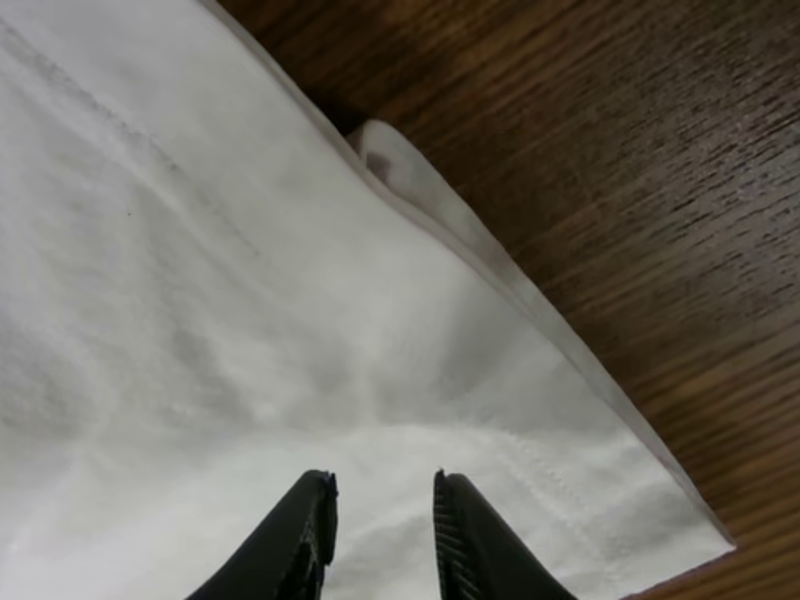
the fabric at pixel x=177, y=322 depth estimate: 106 mm.
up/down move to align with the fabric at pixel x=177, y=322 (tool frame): 23 mm up.
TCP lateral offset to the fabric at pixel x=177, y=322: 41 mm left.
